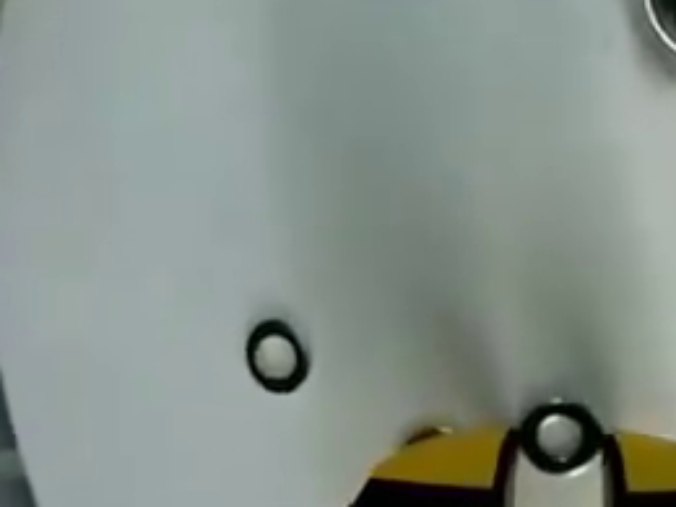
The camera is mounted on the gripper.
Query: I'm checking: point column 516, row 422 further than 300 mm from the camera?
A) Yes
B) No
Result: B) No
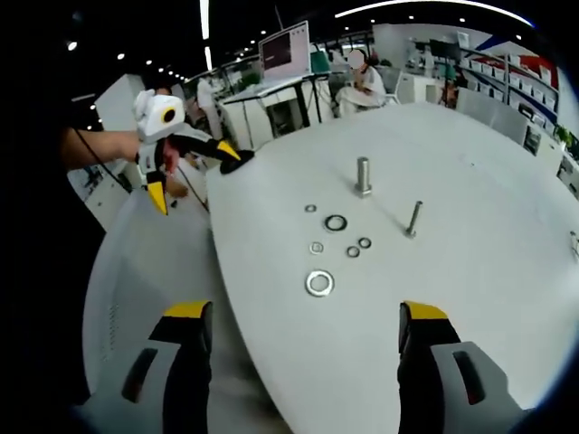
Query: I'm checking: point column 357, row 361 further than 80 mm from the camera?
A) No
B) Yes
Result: B) Yes
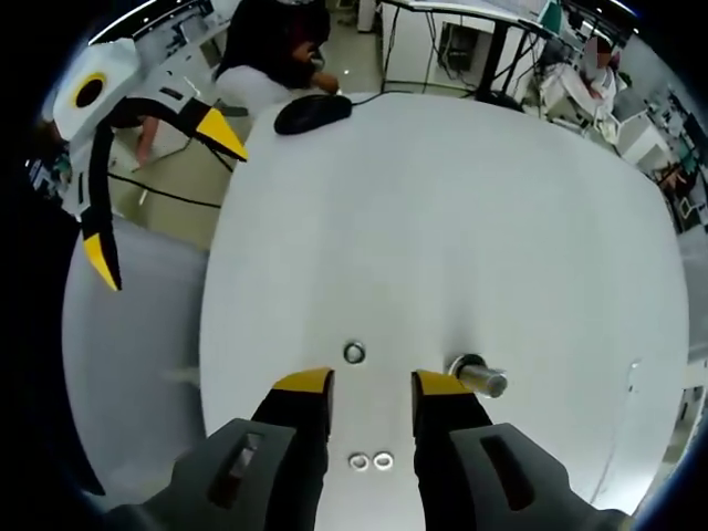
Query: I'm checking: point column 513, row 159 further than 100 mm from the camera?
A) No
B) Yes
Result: B) Yes
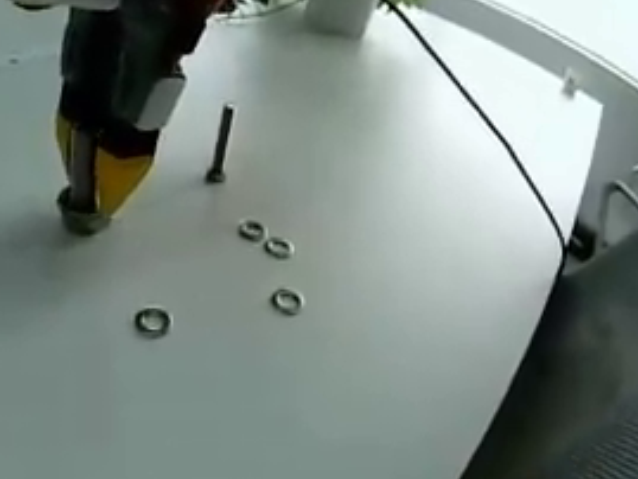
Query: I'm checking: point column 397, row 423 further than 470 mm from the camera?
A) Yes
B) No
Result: B) No
